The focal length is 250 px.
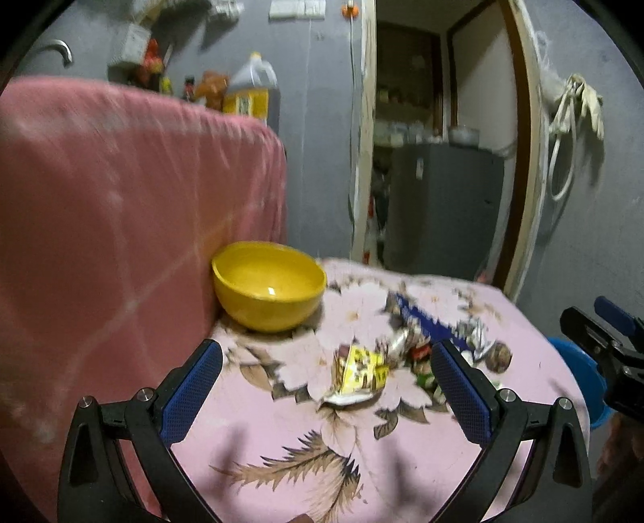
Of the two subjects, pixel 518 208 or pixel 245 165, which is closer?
pixel 245 165

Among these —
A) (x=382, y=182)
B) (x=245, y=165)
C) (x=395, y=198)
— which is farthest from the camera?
(x=382, y=182)

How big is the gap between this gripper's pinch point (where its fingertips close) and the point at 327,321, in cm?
18.0

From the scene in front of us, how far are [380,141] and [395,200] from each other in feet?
2.351

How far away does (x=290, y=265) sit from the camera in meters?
0.350

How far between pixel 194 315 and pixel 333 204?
0.562 metres

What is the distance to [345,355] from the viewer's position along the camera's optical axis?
0.717 feet

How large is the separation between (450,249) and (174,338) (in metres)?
1.255

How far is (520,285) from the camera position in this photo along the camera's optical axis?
81.0 cm

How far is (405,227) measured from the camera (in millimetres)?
1295

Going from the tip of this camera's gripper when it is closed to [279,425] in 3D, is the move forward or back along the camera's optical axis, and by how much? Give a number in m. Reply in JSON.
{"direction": "forward", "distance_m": 0.033}

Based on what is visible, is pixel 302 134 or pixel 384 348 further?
pixel 302 134

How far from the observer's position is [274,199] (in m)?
0.473

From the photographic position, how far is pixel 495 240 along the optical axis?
1.113 metres

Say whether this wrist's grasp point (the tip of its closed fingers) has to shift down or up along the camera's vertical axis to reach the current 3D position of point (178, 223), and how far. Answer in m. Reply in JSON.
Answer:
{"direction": "up", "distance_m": 0.072}

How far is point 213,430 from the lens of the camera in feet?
0.496

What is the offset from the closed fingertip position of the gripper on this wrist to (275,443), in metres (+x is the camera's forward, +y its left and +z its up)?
(0.017, 0.035, -0.092)

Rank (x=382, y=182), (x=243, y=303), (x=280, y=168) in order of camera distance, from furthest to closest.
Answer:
(x=382, y=182) > (x=280, y=168) > (x=243, y=303)

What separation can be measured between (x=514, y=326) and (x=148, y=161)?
0.439 meters

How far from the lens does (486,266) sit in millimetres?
1165

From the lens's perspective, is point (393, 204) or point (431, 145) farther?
point (393, 204)

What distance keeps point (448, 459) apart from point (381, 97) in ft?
7.080

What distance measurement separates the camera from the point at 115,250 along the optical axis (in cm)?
9.9

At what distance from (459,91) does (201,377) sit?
2.146 metres

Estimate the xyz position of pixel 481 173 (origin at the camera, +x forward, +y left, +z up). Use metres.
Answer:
(0.990, -0.795, 0.492)

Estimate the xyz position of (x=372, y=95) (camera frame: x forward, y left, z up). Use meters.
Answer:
(0.577, -0.144, 0.510)

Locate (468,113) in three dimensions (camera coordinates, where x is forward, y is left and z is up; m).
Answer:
(1.252, -1.022, 1.109)
